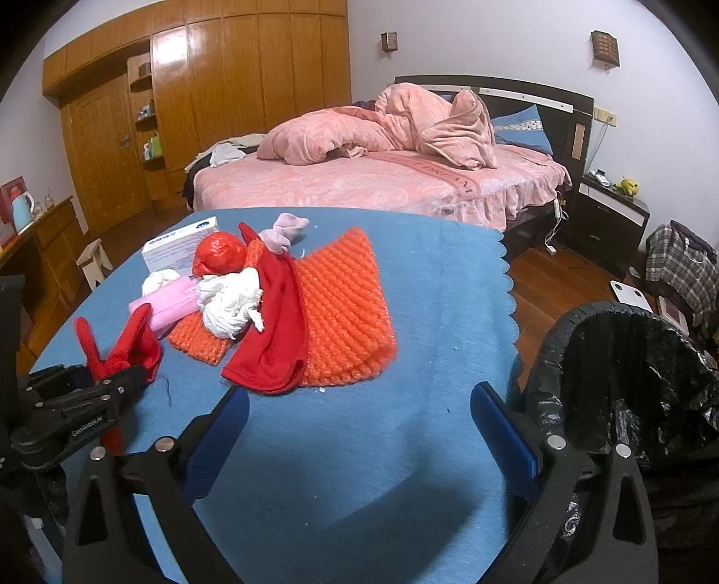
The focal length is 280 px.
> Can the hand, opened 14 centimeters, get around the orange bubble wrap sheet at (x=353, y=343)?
yep
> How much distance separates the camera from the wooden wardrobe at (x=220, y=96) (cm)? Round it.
195
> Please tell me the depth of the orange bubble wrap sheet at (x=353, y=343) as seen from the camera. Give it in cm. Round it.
18
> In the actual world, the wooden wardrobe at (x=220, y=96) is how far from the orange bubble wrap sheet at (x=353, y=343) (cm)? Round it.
316
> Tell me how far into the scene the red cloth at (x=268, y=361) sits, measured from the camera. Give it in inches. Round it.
7
